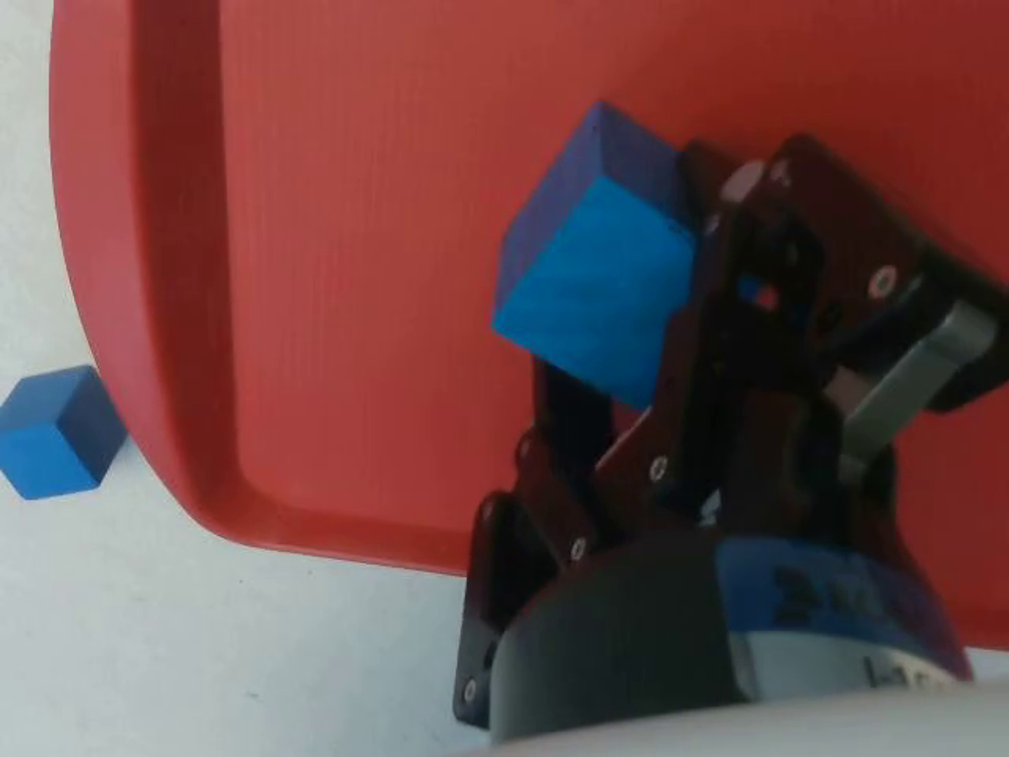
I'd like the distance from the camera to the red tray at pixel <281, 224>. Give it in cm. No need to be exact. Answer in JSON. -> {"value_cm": 28}
